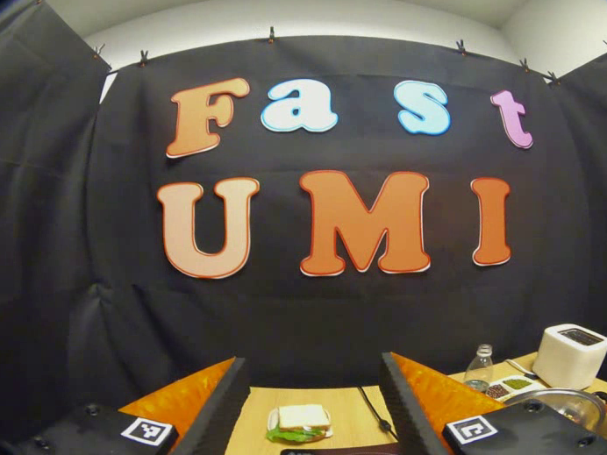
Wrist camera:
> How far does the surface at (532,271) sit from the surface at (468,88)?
76.4 cm.
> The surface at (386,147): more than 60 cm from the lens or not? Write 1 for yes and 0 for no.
1
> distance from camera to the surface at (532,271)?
68.6 cm.
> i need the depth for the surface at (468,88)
78.1 cm.
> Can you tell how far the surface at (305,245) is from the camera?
71.8 cm.
